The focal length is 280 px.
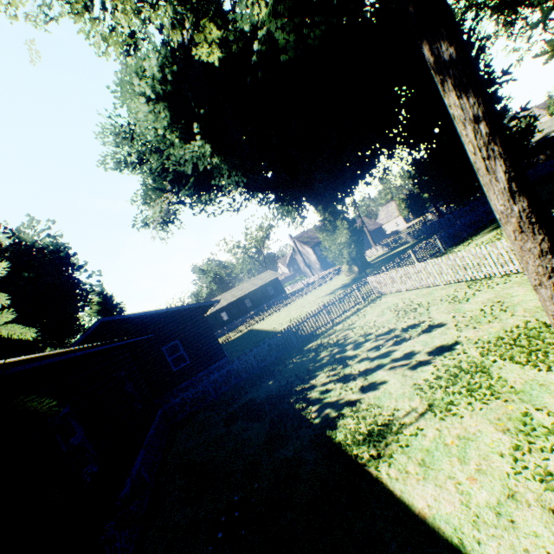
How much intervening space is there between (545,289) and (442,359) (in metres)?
2.92

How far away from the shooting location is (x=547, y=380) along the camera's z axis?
4.84 m

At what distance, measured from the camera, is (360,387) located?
787cm

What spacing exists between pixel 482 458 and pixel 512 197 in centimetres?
425

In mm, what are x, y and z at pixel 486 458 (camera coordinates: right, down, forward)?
(3084, 2675, 4086)

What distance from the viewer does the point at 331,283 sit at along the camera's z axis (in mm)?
36750

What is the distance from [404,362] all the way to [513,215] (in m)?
4.68

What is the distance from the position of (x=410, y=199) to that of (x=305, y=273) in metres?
34.9

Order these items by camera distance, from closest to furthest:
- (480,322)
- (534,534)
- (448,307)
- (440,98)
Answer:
1. (534,534)
2. (480,322)
3. (448,307)
4. (440,98)

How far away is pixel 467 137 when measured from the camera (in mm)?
4961

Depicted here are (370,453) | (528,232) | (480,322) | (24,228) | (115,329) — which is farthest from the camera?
(24,228)

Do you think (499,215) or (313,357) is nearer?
(499,215)

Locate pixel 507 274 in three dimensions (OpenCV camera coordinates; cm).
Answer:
(815, -8, 978)

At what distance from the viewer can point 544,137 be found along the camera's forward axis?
39.9 m

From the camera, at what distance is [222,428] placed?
1016 centimetres

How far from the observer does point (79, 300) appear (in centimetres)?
2436

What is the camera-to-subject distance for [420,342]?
28.1ft

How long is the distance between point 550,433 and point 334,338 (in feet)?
31.3

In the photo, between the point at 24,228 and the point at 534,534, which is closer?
the point at 534,534

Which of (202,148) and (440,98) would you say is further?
(440,98)

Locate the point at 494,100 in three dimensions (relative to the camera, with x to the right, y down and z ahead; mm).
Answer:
(19575, -15839, 24906)

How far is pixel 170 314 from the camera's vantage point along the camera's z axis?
56.3 ft

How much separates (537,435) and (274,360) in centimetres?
1219
